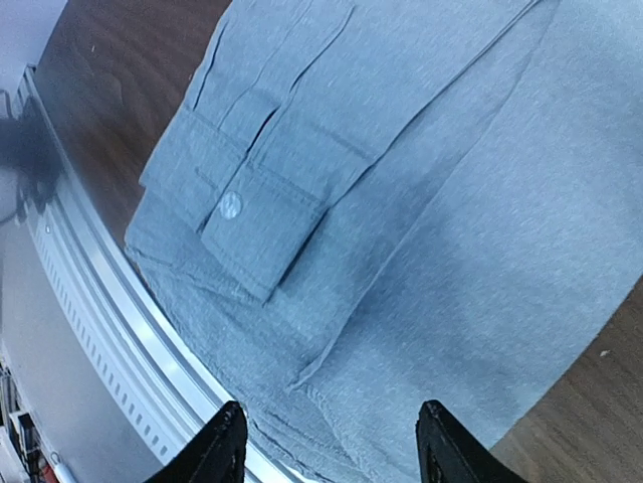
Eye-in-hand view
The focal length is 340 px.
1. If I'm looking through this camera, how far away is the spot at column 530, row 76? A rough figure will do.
Roughly 4 inches.
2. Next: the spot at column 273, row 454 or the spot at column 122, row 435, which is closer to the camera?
The spot at column 273, row 454.
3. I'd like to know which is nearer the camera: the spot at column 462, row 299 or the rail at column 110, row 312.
The spot at column 462, row 299.
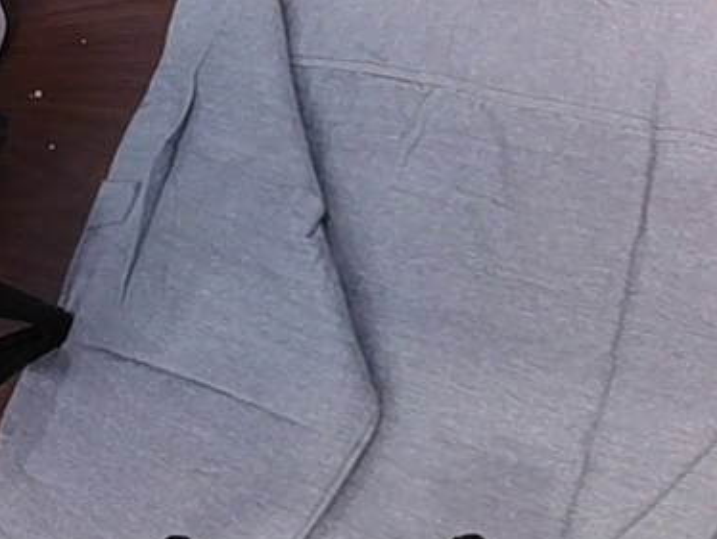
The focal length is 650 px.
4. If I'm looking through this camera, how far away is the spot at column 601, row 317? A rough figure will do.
Roughly 10 inches.
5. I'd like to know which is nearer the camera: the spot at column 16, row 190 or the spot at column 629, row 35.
The spot at column 629, row 35.
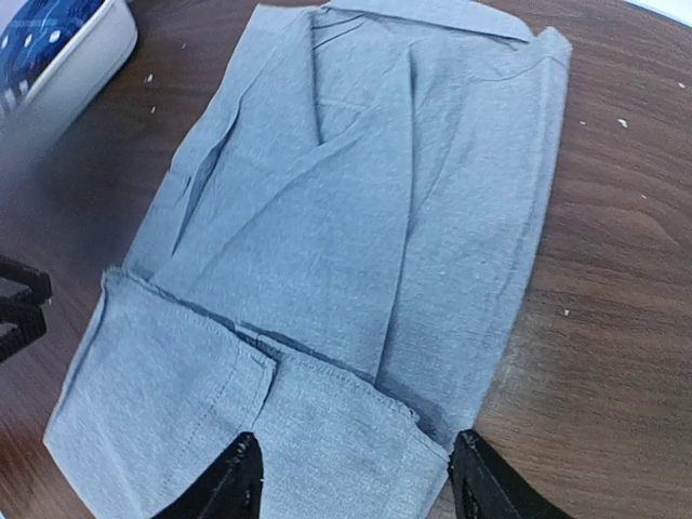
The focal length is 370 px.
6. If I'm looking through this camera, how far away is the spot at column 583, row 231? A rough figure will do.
Roughly 7 inches.
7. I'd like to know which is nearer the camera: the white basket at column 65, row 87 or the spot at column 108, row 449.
The spot at column 108, row 449.
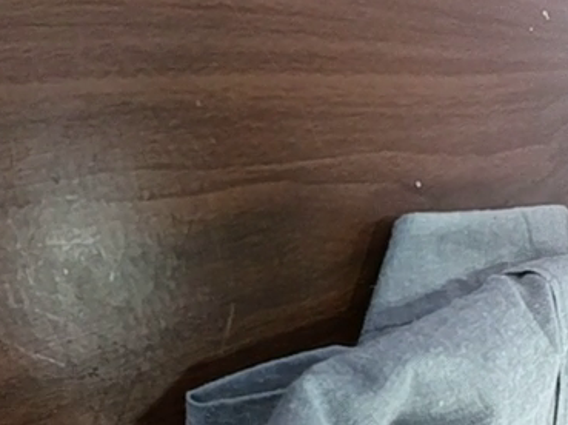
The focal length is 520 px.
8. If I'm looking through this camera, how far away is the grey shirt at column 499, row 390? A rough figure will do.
Roughly 5 inches.
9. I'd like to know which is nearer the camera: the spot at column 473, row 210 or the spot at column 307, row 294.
The spot at column 307, row 294.
